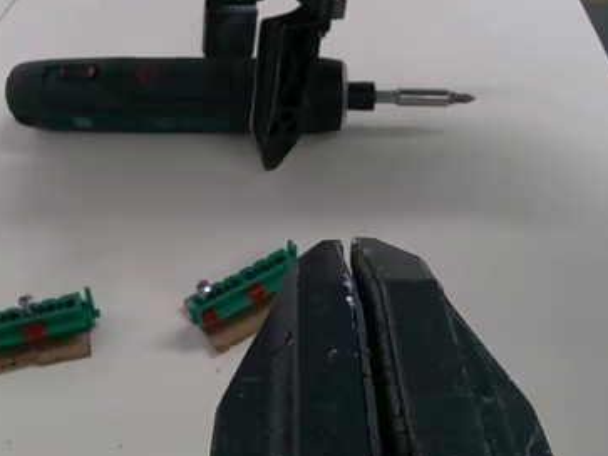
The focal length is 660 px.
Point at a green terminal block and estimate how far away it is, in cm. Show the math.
Location: (218, 302)
Endpoints: (190, 318), (296, 255)
Size in the image = √((296 − 190)² + (318 − 255)²) = 123 px
Real size ≈ 5.0 cm
Depth = focal length × real size ÷ size in the image = 660 × 5.0 ÷ 123 = 26.8 cm
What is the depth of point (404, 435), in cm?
6.1
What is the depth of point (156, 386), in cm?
24.0
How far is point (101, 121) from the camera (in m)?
0.340
